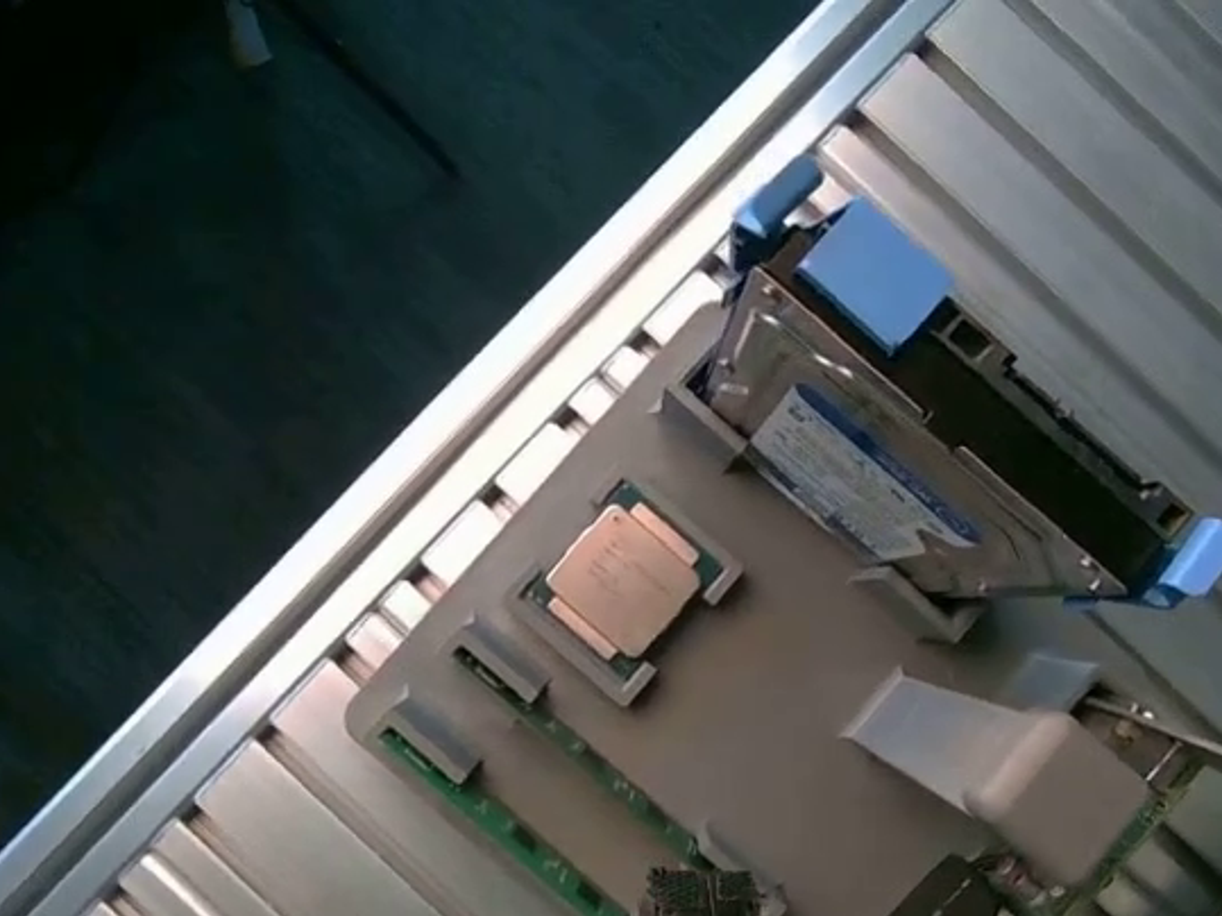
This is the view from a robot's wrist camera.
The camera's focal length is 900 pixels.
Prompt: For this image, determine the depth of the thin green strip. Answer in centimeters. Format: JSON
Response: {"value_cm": 29.7}

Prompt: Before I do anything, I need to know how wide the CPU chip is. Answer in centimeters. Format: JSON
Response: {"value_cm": 4.9}

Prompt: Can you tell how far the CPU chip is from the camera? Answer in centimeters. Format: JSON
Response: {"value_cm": 30.9}

